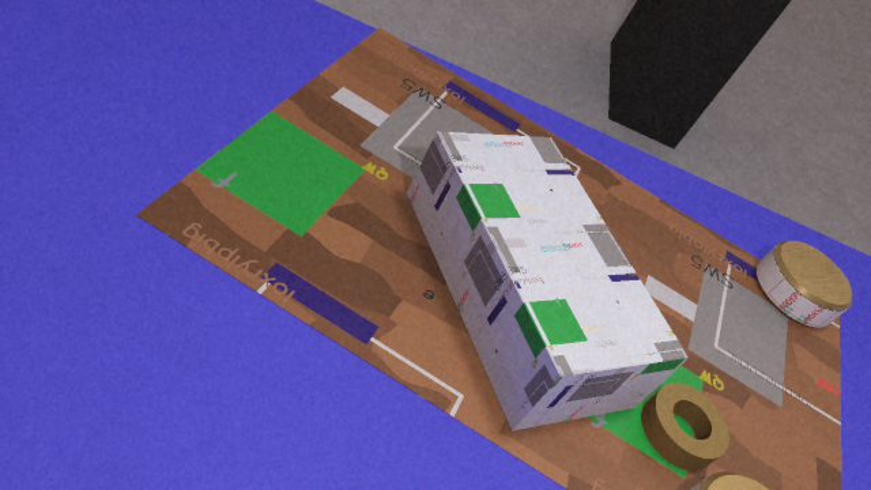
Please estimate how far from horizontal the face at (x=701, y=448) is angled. 0°.
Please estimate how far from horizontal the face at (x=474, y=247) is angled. 90°.
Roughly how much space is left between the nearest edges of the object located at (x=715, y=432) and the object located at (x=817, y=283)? 18.8 centimetres.
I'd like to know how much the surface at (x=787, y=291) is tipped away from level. 89°.
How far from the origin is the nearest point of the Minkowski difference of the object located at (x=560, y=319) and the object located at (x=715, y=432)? 0.6 centimetres.
